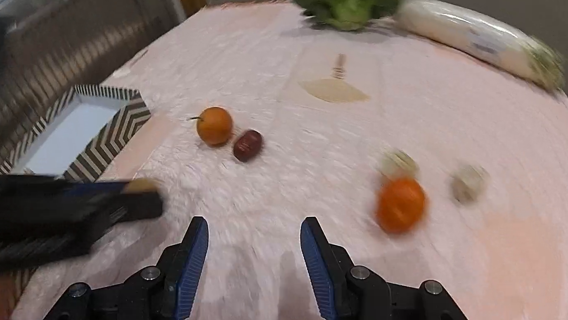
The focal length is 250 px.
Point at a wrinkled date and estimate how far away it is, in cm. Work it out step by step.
Position in the image: (249, 144)
Endpoints: (236, 157), (260, 133)
Apparent span = sqrt((260 - 236)^2 + (157 - 133)^2) = 34 px
True span: about 2.8 cm
Depth = focal length * true span / apparent span = 250 * 2.8 / 34 = 20.6 cm
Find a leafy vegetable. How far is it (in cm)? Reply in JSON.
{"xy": [345, 3], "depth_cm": 30.5}
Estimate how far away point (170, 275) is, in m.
0.078
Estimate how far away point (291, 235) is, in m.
0.158
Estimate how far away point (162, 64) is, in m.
0.396
